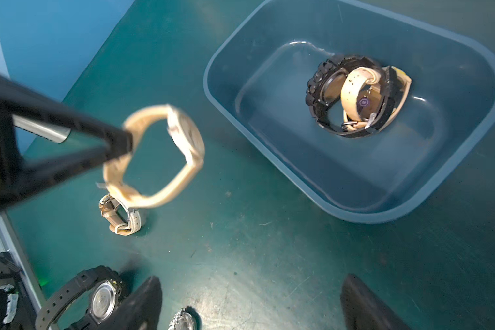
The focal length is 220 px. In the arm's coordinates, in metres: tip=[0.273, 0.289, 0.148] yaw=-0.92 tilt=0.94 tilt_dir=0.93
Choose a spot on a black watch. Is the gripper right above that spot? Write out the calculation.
Black watch: at (325, 84)
Going straight down, the gripper lands at: (299, 286)
Error right in the picture ≈ 0.048 m
Error up in the picture ≈ 0.174 m
Picture right, in the arm's axes = (cos(yaw), sin(yaw)) = (cos(-0.92), sin(-0.92)) = (0.606, -0.796)
Picture up, in the arm's axes = (-sin(yaw), cos(yaw)) = (0.796, 0.606)
Move = error right × picture right + error up × picture up = 0.048 × (0.606, -0.796) + 0.174 × (0.796, 0.606) = (0.168, 0.067) m
Target = tip + move = (0.273, 0.289) + (0.168, 0.067) = (0.441, 0.356) m
Distance to move = √(0.168² + 0.067²) = 0.181 m
Lined up (within 0.02 m)? 0.181 ≥ 0.02, so no
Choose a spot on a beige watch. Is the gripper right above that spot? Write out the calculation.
Beige watch: at (133, 125)
Going straight down, the gripper lands at: (299, 286)
Error right in the picture ≈ -0.080 m
Error up in the picture ≈ 0.093 m
Picture right, in the arm's axes = (cos(yaw), sin(yaw)) = (cos(-0.92), sin(-0.92)) = (0.606, -0.796)
Picture up, in the arm's axes = (-sin(yaw), cos(yaw)) = (0.796, 0.606)
Move = error right × picture right + error up × picture up = -0.080 × (0.606, -0.796) + 0.093 × (0.796, 0.606) = (0.026, 0.120) m
Target = tip + move = (0.273, 0.289) + (0.026, 0.120) = (0.299, 0.409) m
Distance to move = √(0.026² + 0.120²) = 0.123 m
Lined up (within 0.02 m)? 0.123 ≥ 0.02, so no
